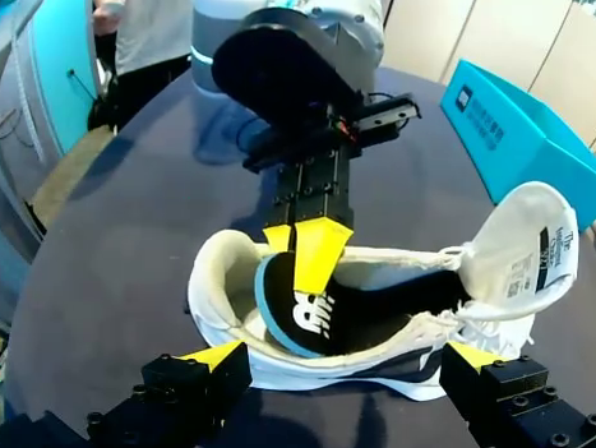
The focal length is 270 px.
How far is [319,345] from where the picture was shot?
127 mm

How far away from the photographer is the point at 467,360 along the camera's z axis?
6.9 centimetres

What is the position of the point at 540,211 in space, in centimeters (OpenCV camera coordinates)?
(11.6, -1.0, 9.2)

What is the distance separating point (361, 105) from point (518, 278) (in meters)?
0.131

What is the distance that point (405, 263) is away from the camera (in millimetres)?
146

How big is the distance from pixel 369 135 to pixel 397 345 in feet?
0.388

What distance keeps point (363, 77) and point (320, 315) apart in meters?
0.157

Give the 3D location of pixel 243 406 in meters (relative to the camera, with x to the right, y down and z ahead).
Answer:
(-0.048, 0.135, 0.167)

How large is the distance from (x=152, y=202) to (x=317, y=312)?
25.1 cm

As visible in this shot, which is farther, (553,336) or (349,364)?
(553,336)

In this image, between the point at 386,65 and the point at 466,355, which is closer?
the point at 466,355

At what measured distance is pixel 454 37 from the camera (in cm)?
137.5

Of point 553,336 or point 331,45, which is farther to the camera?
point 553,336

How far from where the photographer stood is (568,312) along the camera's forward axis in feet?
0.711

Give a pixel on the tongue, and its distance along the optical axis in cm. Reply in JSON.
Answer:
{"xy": [526, 246], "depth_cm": 9.7}

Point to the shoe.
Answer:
(379,361)

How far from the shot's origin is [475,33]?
51.50 inches

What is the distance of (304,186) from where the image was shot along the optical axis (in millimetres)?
152

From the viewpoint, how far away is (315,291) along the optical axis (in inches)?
5.28

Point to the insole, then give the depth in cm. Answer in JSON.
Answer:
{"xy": [309, 310], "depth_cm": 13.4}
